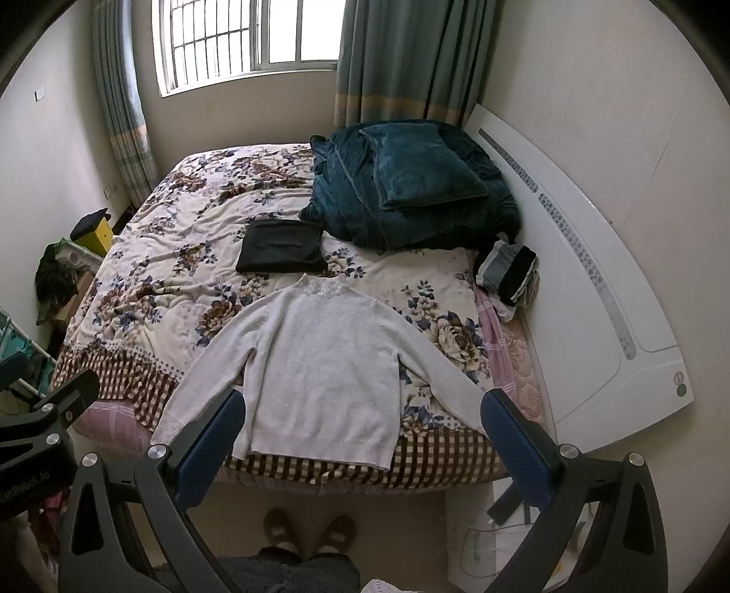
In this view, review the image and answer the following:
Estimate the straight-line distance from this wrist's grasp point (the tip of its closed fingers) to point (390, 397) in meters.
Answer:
0.60

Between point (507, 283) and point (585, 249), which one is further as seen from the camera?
point (507, 283)

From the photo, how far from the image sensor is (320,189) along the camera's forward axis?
112.1cm

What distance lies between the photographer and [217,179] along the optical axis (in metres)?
1.24

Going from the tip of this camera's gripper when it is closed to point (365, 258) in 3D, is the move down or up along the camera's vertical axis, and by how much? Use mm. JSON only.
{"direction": "up", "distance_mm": 233}

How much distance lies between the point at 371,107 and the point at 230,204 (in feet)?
3.48

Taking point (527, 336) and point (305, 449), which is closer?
point (305, 449)

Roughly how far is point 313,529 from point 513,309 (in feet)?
3.64

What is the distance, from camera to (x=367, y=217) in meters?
0.96

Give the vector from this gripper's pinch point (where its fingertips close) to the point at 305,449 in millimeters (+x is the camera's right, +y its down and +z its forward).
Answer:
(-139, 286, 476)

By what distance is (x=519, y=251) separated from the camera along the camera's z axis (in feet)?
2.98

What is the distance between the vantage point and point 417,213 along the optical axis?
963mm

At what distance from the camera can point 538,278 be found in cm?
87.8

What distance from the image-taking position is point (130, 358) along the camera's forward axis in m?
0.66

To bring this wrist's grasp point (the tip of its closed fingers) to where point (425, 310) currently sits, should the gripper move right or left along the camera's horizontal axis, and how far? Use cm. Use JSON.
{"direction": "right", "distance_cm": 19.6}

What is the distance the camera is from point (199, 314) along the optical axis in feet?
2.61

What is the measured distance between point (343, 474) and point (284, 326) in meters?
0.44

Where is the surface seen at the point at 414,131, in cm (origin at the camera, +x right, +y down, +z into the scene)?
(24.1, -87.3, 112.3)

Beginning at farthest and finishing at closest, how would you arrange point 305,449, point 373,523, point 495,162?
1. point 495,162
2. point 373,523
3. point 305,449

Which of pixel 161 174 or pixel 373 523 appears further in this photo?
pixel 161 174

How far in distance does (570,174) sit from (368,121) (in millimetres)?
1275

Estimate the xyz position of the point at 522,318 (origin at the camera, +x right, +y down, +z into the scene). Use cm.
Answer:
(58.9, 1.8, 92.9)

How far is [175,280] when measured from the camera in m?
0.85

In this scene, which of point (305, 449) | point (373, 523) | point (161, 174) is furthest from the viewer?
point (161, 174)

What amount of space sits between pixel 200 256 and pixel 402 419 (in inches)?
35.91

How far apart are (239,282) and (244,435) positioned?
0.51 meters

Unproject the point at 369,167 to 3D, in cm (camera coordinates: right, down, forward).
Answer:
(2.2, -60.8, 105.9)
